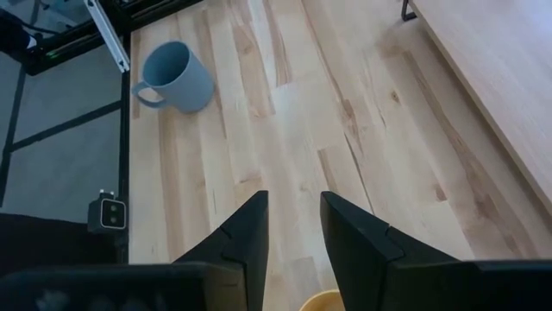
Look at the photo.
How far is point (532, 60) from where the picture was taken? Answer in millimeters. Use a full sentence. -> The distance between the lens and point (532, 60) is 321 mm.
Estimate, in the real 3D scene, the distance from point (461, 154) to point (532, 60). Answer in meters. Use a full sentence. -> The distance of point (461, 154) from point (532, 60) is about 0.128 m.
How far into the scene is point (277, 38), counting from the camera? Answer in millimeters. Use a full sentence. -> Seen from the camera, point (277, 38) lies at a depth of 501 mm.
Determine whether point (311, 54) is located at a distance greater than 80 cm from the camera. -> Nope.
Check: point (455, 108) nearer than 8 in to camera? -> Nope.
